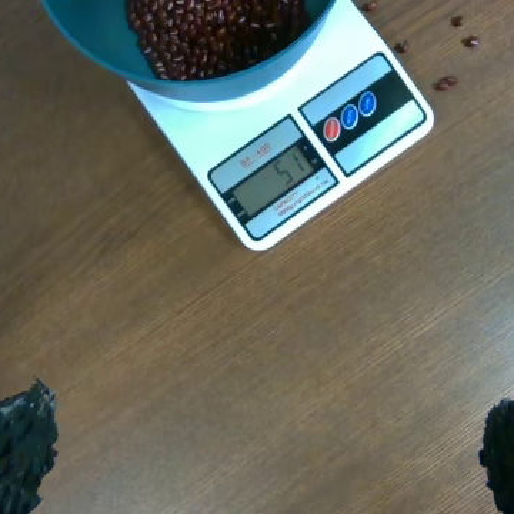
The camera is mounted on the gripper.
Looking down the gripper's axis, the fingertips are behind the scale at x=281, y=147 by 233 millimeters.
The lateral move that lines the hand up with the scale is 3 millimeters to the right.
